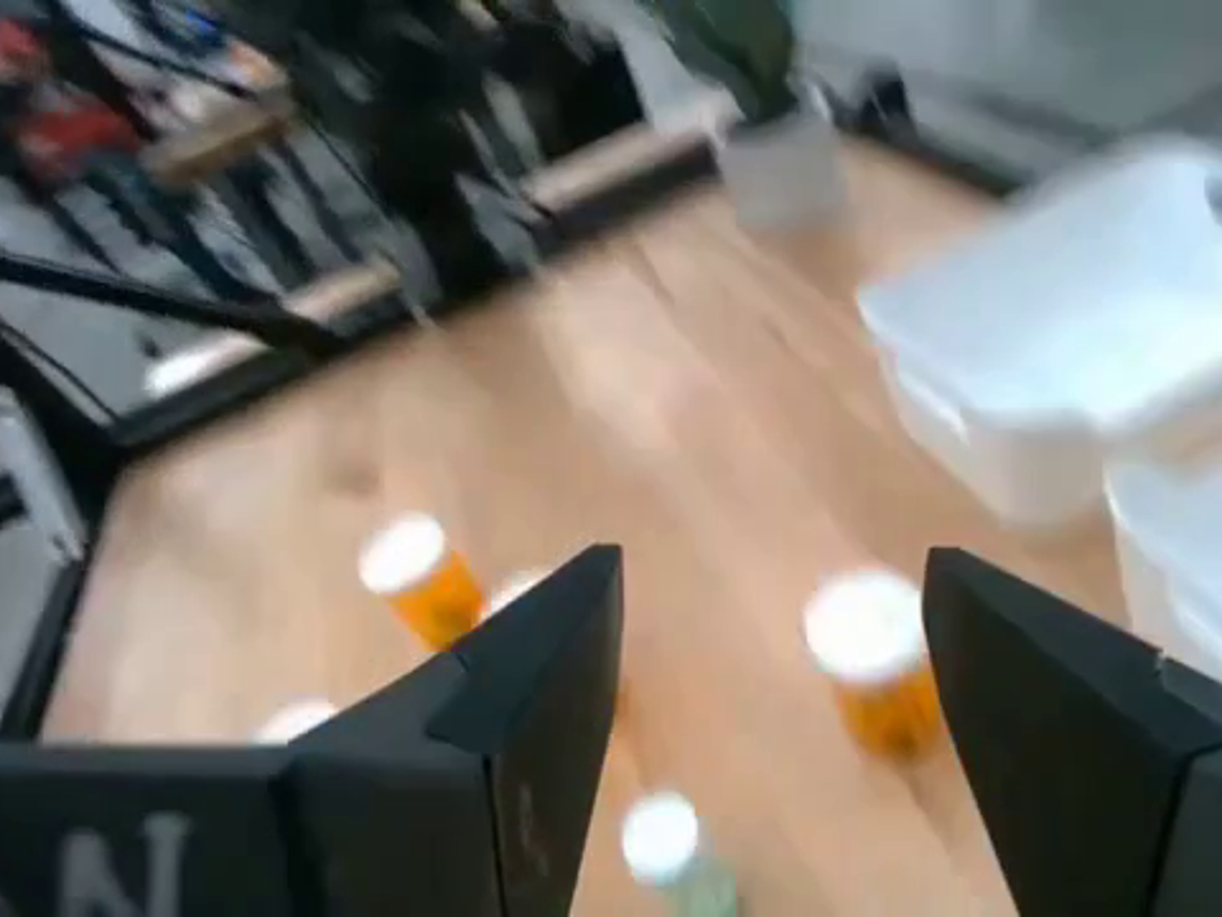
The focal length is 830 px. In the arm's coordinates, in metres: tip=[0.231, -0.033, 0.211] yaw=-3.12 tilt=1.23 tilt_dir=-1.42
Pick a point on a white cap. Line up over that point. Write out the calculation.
White cap: at (861, 615)
Going straight down, the gripper lands: below the image
Gap right in the image ≈ -0.004 m
Gap up in the image ≈ 0.115 m
Image right, in the arm's axes = (cos(yaw), sin(yaw)) = (cos(-3.12), sin(-3.12)) = (-1.000, -0.022)
Image up, in the arm's axes = (-sin(yaw), cos(yaw)) = (0.022, -1.000)
Move = gap right × image right + gap up × image up = -0.004 × (-1.000, -0.022) + 0.115 × (0.022, -1.000) = (0.007, -0.115) m
Target = tip + move = (0.231, -0.033) + (0.007, -0.115) = (0.238, -0.148) m
Distance to move = √(0.007² + (-0.115)²) = 0.115 m
Lined up to begin with (within 0.02 m)? 0.115 ≥ 0.02, so no
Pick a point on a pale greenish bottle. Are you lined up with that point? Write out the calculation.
Pale greenish bottle: at (675, 864)
Going straight down, the gripper lands: below the image
Gap right in the image ≈ -0.074 m
Gap up in the image ≈ 0.038 m
Image right, in the arm's axes = (cos(yaw), sin(yaw)) = (cos(-3.12), sin(-3.12)) = (-1.000, -0.022)
Image up, in the arm's axes = (-sin(yaw), cos(yaw)) = (0.022, -1.000)
Move = gap right × image right + gap up × image up = -0.074 × (-1.000, -0.022) + 0.038 × (0.022, -1.000) = (0.075, -0.036) m
Target = tip + move = (0.231, -0.033) + (0.075, -0.036) = (0.306, -0.069) m
Distance to move = √(0.075² + (-0.036)²) = 0.083 m
Lined up (within 0.02 m)? 0.083 ≥ 0.02, so no
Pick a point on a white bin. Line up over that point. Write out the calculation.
White bin: at (1121, 314)
Going straight down, the gripper lands: below the image
Gap right in the image ≈ 0.163 m
Gap up in the image ≈ 0.331 m
Image right, in the arm's axes = (cos(yaw), sin(yaw)) = (cos(-3.12), sin(-3.12)) = (-1.000, -0.022)
Image up, in the arm's axes = (-sin(yaw), cos(yaw)) = (0.022, -1.000)
Move = gap right × image right + gap up × image up = 0.163 × (-1.000, -0.022) + 0.331 × (0.022, -1.000) = (-0.156, -0.335) m
Target = tip + move = (0.231, -0.033) + (-0.156, -0.335) = (0.075, -0.368) m
Distance to move = √((-0.156)² + (-0.335)²) = 0.370 m
Lined up to begin with (within 0.02 m)? 0.370 ≥ 0.02, so no
